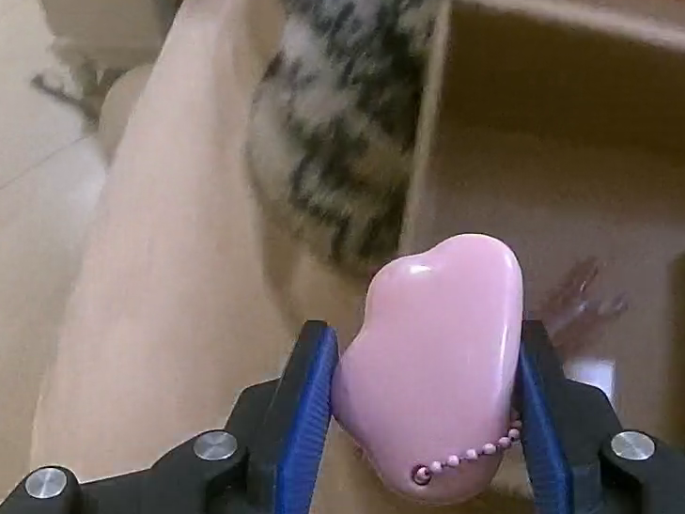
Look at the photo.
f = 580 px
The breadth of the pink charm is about three centimetres.
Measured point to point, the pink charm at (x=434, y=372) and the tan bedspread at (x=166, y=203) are twenty-seven centimetres apart.
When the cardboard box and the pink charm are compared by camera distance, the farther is the cardboard box.
